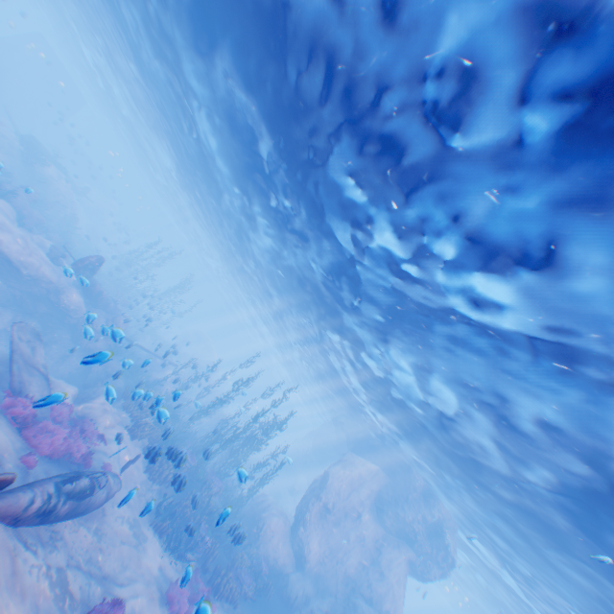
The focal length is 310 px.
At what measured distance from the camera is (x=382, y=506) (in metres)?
22.2

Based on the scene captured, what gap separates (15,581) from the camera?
5.51 meters

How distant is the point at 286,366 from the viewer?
50656mm

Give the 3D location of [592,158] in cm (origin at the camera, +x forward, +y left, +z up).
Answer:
(499, -464, 241)

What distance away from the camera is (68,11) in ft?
98.7

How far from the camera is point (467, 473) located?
16156mm

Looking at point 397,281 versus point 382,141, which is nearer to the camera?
point 382,141

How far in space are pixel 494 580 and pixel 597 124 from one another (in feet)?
105

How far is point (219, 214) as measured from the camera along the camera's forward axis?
27.7m

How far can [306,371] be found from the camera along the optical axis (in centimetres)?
3784

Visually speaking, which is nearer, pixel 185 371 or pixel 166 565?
pixel 166 565

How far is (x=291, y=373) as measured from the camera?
50.6 meters

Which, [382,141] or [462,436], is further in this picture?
[462,436]

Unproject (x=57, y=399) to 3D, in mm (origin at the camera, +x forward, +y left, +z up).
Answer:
(5598, 4557, -1688)

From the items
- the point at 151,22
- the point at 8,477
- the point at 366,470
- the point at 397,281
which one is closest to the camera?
the point at 8,477

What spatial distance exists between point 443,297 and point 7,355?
52.9 ft

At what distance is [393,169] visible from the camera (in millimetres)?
8445

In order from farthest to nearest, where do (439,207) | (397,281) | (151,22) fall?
(151,22) → (397,281) → (439,207)

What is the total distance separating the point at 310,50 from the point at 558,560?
2199 cm

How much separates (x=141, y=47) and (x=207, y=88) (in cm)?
886

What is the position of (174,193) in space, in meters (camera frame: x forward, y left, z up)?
(41.53, 17.98, 15.38)

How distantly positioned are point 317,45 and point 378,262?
6756 millimetres

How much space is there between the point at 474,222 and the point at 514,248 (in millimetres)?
1083
